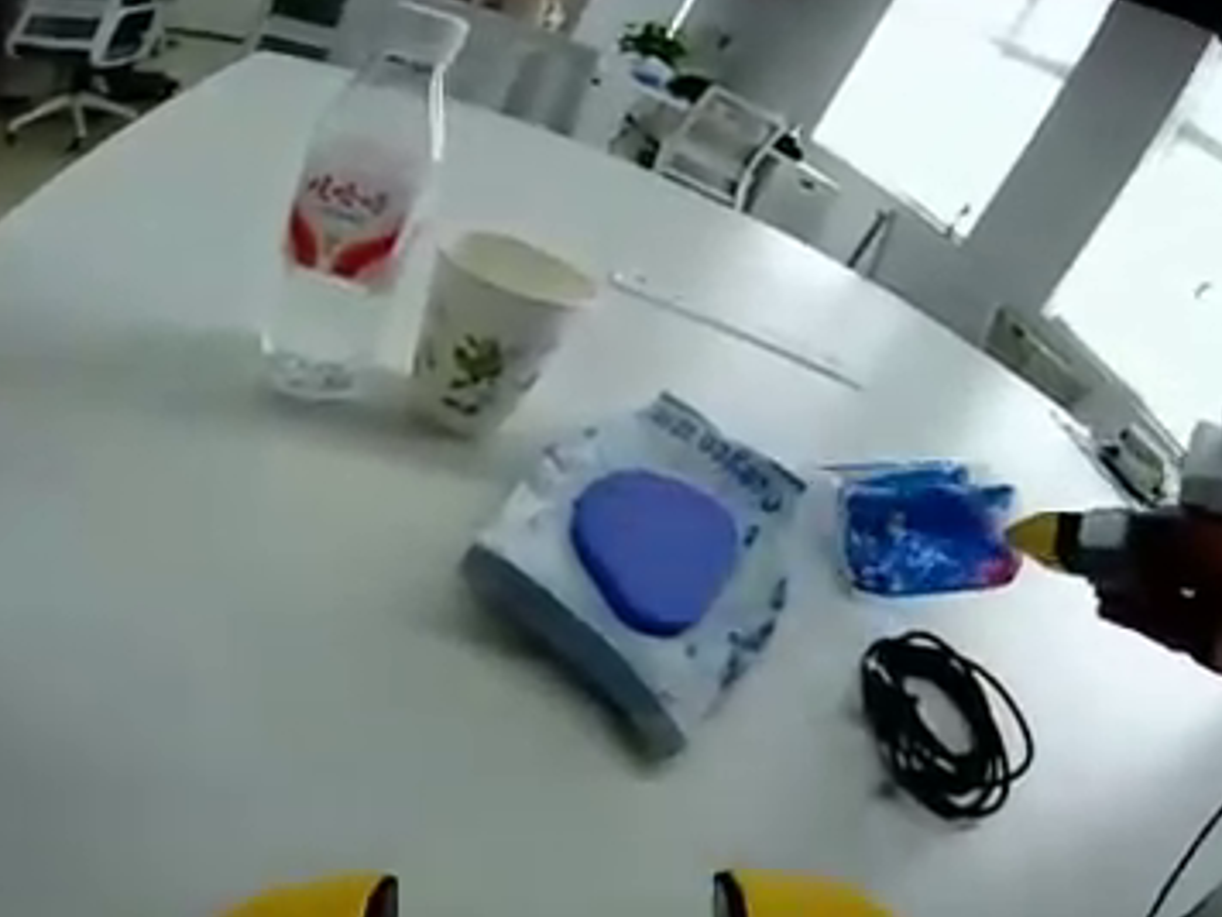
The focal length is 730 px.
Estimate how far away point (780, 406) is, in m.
0.526
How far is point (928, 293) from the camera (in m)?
1.537
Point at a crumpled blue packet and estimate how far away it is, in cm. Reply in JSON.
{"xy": [925, 530], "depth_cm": 39.2}
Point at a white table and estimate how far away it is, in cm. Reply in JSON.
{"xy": [22, 705], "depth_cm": 16.2}
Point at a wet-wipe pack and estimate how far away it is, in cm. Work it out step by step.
Position in the image: (640, 568)
Endpoints: (543, 455), (762, 648)
Apparent size = √((762 - 543)² + (648 - 455)²) = 292 px
True size ≈ 12.7 cm
Depth = focal length · true size / apparent size = 730 · 12.7 / 292 = 31.8 cm
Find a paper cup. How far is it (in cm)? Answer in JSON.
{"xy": [496, 327], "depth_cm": 28.7}
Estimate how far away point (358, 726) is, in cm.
21.0
